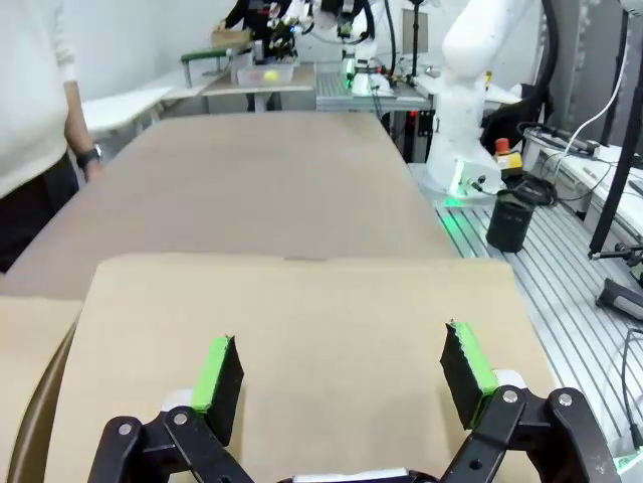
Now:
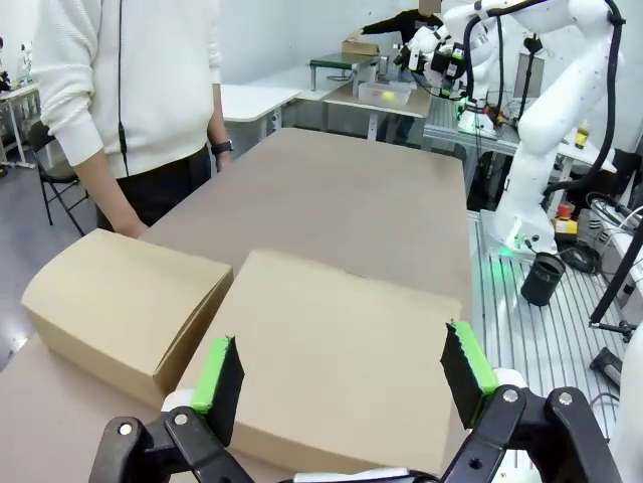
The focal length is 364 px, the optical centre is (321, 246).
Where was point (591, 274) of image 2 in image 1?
[550, 205]
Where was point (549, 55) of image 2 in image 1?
[434, 5]
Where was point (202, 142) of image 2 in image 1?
[60, 151]
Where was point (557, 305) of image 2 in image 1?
[532, 247]
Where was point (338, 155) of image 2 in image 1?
[228, 134]
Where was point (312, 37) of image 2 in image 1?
[181, 39]
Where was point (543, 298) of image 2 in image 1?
[516, 243]
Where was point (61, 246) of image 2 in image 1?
out of view
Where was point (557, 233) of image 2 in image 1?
[502, 170]
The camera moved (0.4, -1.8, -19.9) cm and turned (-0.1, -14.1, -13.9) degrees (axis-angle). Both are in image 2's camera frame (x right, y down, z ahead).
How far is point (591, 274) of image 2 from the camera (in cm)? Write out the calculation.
Same point in image 1: (550, 205)
Lens distortion: too large to triangulate
Depth ≈ 83.9 cm
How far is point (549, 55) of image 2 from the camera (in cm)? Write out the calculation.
Same point in image 1: (434, 5)
Lens distortion: too large to triangulate
Depth ≈ 202.9 cm
